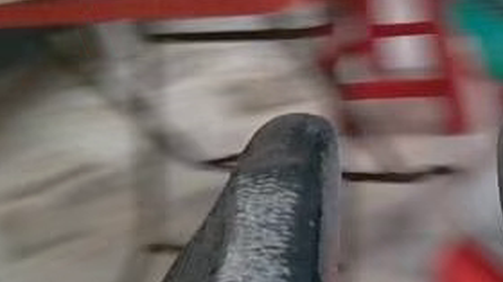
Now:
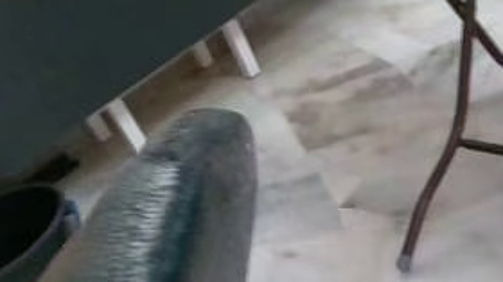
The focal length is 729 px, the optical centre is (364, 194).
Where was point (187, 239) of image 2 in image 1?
on the gripper
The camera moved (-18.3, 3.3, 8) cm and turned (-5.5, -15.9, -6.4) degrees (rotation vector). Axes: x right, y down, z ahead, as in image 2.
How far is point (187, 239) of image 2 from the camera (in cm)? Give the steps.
Match in image 1: it moves with the camera, so can't triangulate
Estimated depth ~ 6.6 cm
